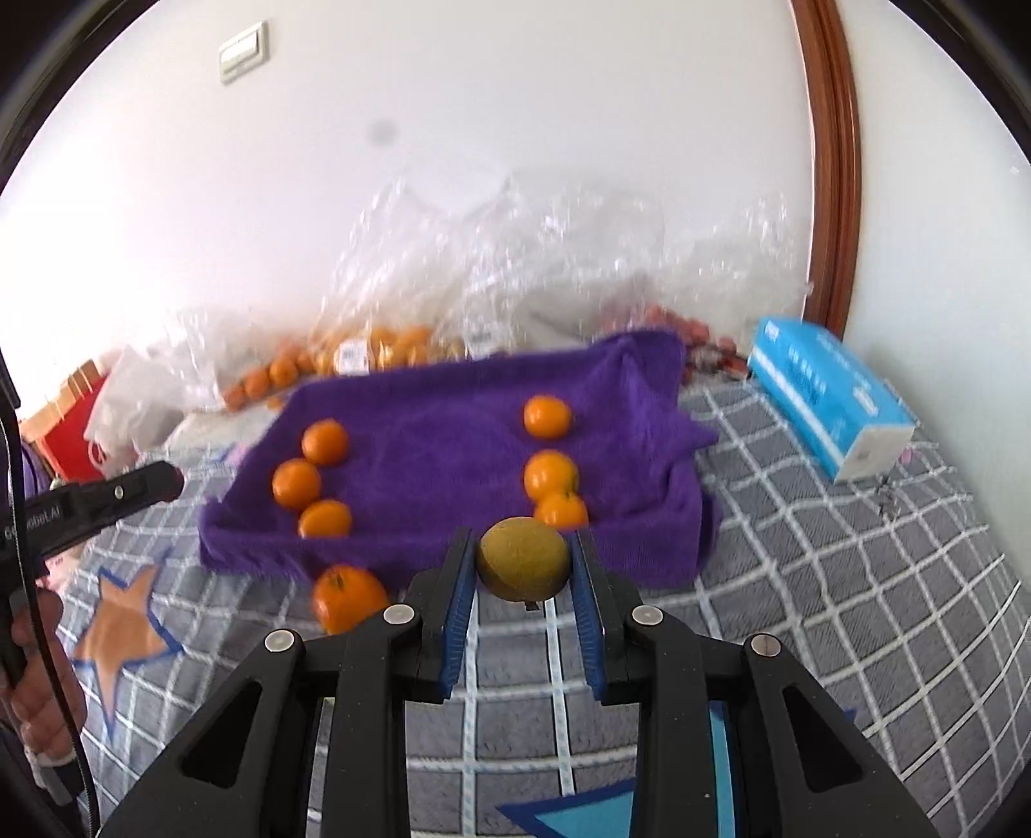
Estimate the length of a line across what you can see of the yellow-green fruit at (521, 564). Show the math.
Actual size ≈ 2.5 cm
Edge pixels: (510, 601), (537, 519)
Size in the image = √((537 - 510)² + (601 - 519)²) = 86 px
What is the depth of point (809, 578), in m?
0.173
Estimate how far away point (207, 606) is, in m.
0.201
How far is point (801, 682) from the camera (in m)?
0.049
